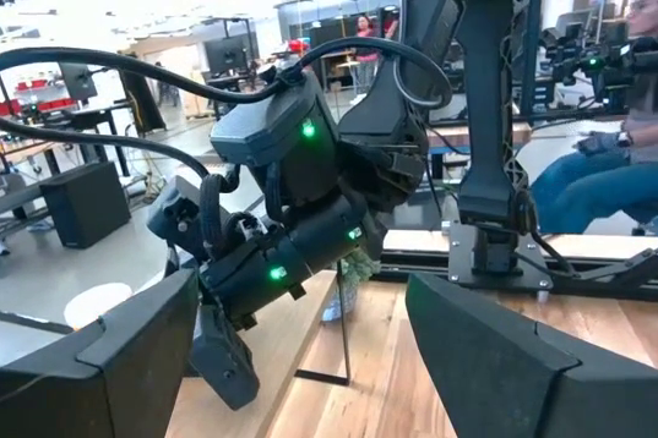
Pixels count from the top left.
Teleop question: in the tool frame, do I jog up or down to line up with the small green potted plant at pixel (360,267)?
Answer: Down
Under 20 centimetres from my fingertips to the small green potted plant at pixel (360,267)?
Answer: No
